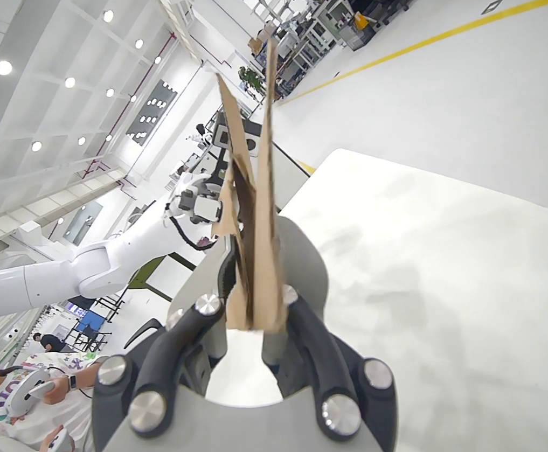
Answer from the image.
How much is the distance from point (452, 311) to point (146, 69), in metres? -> 7.405 metres
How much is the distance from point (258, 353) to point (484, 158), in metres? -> 1.209 metres
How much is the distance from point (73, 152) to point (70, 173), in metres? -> 0.504 metres
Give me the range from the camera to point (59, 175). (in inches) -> 207.6 inches
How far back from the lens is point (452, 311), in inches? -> 9.1 inches
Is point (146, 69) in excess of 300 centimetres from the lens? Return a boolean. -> True
